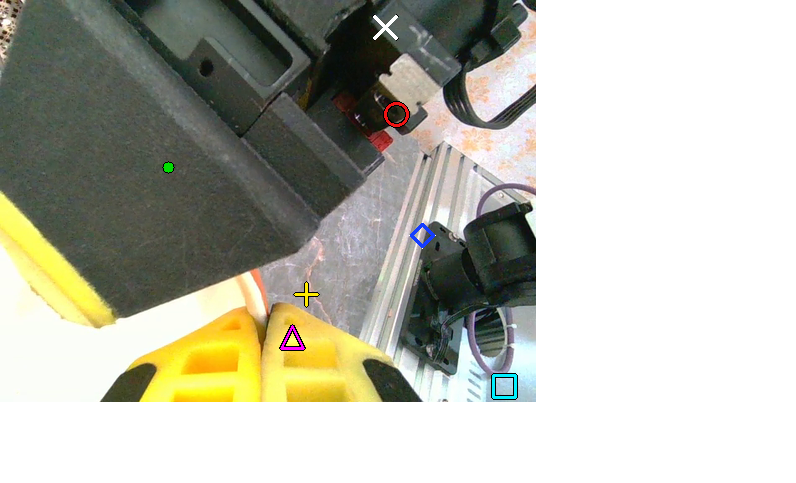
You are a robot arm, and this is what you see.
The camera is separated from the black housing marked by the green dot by fifty-one millimetres.
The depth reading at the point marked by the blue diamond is four hundred sixty-five millimetres.
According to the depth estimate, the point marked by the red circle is sixty-five millimetres from the camera.
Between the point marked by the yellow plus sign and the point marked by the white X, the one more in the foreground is the point marked by the white X.
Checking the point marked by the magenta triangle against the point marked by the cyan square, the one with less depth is the point marked by the magenta triangle.
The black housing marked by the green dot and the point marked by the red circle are forty-five millimetres apart.
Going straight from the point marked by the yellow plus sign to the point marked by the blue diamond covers two hundred twenty millimetres.
